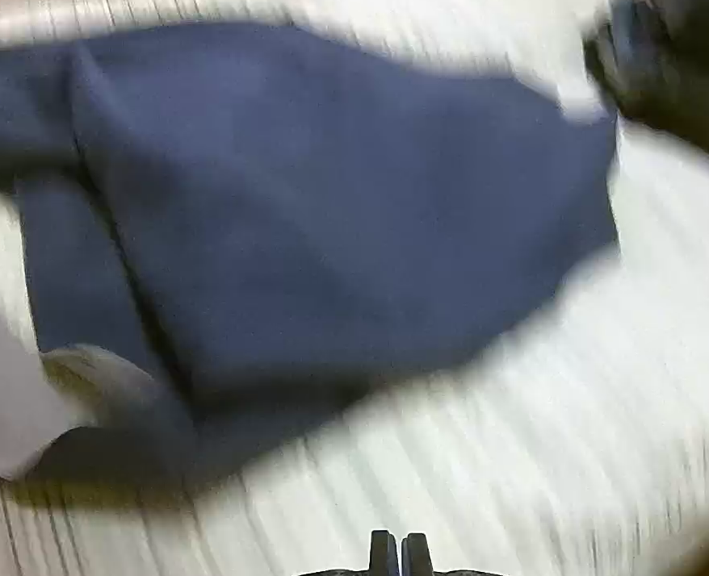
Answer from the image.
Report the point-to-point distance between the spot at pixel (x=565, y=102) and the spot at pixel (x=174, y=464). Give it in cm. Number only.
53.2
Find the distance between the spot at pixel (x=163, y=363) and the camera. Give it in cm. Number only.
26.6
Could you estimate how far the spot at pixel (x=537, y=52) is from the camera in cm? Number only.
65.4
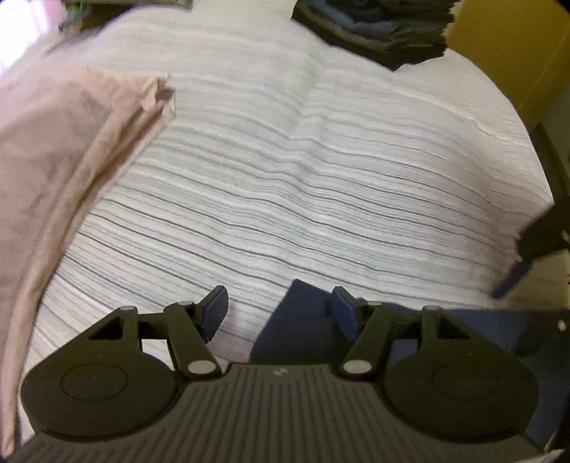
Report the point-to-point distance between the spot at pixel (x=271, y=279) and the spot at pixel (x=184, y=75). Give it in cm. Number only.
27.3
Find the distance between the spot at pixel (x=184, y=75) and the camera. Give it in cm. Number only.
27.3
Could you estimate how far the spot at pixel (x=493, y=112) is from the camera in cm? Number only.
34.8
